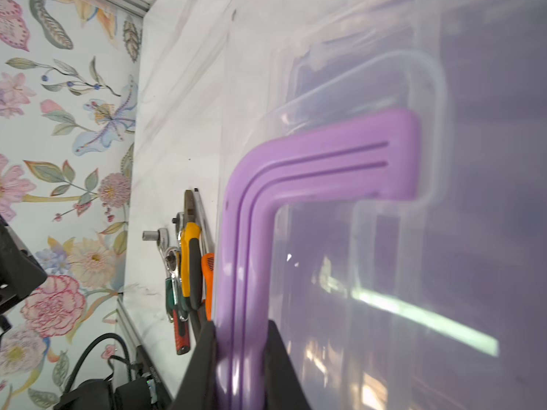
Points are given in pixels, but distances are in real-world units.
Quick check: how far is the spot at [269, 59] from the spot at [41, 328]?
Somewhere around 30.8 inches.
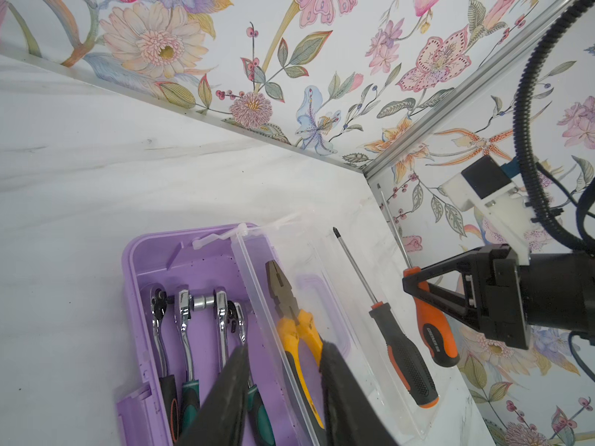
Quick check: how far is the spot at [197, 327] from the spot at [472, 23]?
Somewhere around 28.2 inches.
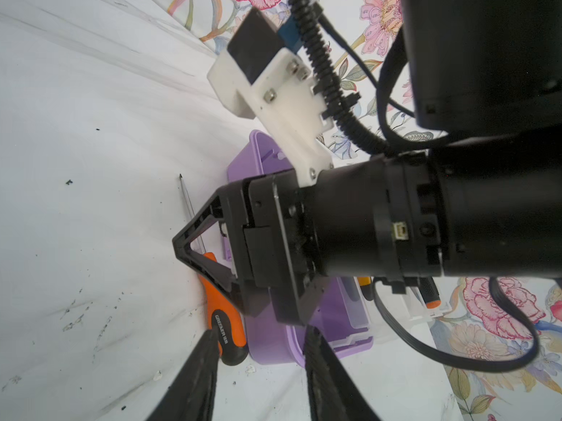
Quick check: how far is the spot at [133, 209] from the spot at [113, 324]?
Somewhere around 3.9 inches.
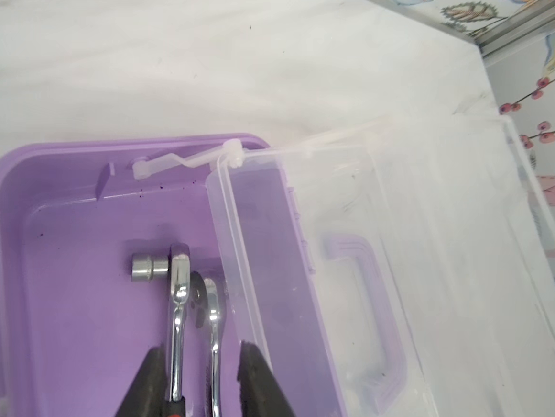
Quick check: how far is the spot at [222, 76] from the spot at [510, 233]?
Somewhere around 17.0 inches.
